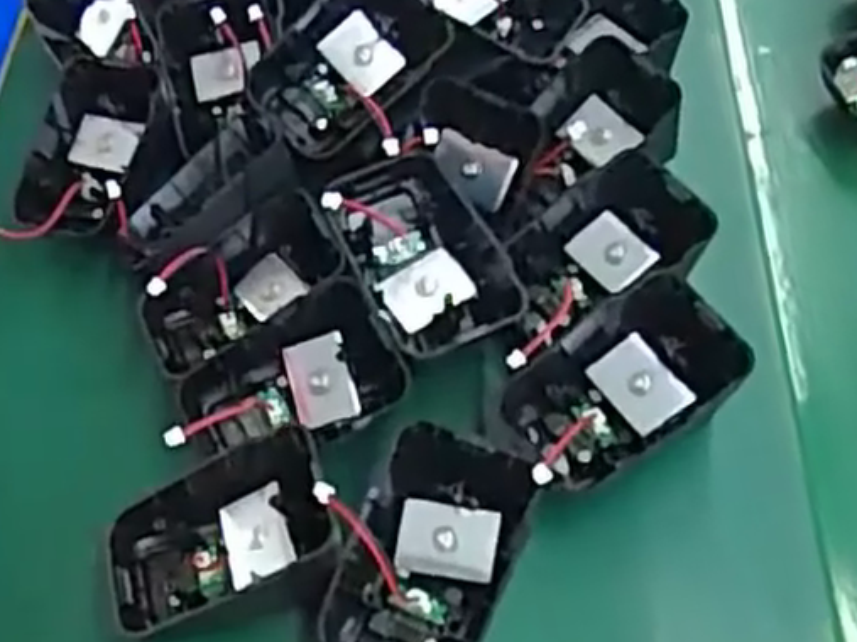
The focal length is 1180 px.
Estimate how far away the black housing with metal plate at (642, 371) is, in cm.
35.2
